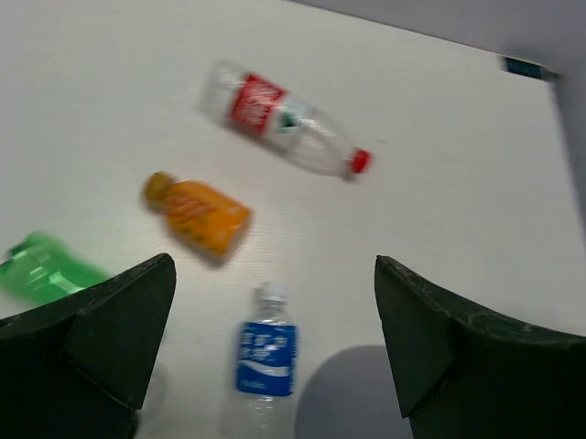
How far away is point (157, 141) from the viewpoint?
1.437 ft

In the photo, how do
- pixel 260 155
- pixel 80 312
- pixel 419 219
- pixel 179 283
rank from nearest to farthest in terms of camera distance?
pixel 80 312 < pixel 179 283 < pixel 260 155 < pixel 419 219

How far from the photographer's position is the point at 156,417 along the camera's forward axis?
37.1 centimetres

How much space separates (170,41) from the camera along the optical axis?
0.47 metres

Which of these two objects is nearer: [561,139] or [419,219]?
[419,219]

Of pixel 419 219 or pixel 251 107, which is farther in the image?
pixel 419 219

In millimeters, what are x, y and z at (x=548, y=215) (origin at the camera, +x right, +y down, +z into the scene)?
(444, -13, 602)

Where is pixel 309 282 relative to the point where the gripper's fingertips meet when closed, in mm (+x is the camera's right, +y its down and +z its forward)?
(34, 58, 304)

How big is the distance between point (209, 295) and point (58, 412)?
34.3cm

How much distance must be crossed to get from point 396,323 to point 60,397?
0.312 feet

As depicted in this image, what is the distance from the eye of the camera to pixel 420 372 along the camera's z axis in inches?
3.79

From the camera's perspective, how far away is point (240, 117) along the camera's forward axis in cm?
43.6

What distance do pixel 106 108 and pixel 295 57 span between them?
27.1 centimetres

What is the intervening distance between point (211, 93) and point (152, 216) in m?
0.18

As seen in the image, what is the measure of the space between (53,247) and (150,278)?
269 mm

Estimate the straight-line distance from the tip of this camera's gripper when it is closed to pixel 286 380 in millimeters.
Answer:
249

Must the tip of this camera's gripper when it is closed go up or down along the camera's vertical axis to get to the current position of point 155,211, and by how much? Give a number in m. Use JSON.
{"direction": "up", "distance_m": 0.030}

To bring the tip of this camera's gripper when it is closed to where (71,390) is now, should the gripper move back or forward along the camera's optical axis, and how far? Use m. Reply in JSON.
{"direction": "back", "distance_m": 0.069}

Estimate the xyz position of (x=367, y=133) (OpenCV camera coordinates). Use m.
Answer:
(0.121, -0.133, 0.533)

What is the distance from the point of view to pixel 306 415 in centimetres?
41.4

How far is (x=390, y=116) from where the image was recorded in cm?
55.2

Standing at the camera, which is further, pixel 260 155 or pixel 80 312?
pixel 260 155

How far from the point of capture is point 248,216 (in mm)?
383

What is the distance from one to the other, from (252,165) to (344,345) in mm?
256

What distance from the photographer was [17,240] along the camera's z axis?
0.37 metres

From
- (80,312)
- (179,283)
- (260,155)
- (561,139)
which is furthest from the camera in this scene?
(561,139)

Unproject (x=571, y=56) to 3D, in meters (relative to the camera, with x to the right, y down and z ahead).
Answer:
(0.539, -0.315, 0.672)
